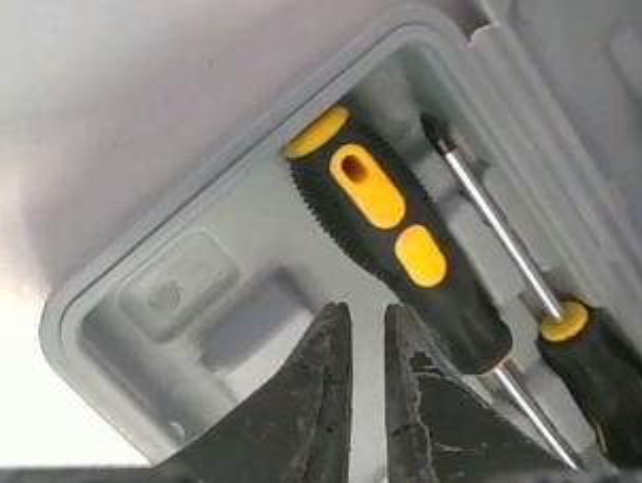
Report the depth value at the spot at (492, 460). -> 7.9cm
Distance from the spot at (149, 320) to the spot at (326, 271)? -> 4.7cm
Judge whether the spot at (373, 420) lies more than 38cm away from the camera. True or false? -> False
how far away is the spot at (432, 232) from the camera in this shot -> 20.4cm
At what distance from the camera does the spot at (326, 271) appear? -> 22.2cm
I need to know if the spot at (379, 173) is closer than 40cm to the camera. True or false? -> True
